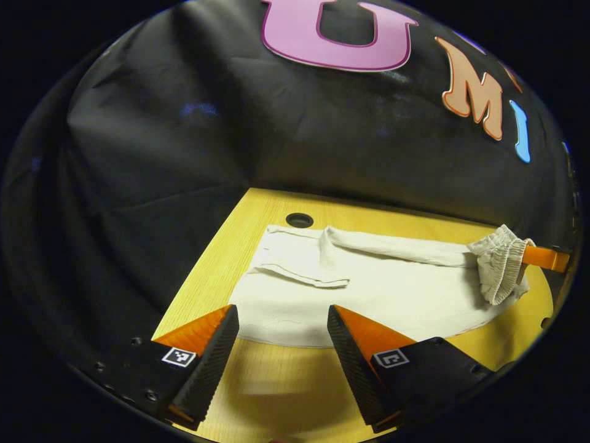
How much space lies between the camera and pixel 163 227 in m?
0.366

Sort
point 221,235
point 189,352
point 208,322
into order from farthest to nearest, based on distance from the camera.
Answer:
point 221,235 → point 208,322 → point 189,352

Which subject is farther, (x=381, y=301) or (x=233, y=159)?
(x=233, y=159)

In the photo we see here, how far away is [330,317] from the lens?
13.9 cm

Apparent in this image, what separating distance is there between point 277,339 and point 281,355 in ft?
0.070

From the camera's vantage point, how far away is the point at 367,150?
1.108ft

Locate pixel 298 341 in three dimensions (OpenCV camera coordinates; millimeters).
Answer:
(6, 143, 171)

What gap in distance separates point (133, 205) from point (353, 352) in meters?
0.443

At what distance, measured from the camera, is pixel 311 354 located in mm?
159

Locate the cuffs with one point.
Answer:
(499, 267)

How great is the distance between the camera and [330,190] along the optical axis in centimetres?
41.5

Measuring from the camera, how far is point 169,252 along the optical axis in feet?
1.313

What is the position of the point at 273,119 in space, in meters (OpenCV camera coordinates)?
(-0.037, -0.208, 0.309)

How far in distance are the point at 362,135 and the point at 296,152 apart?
13.2 centimetres

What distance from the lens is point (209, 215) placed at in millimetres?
416

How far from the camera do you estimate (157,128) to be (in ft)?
0.845

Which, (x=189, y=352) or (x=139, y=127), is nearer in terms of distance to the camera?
(x=189, y=352)

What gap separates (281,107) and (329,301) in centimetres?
35.1
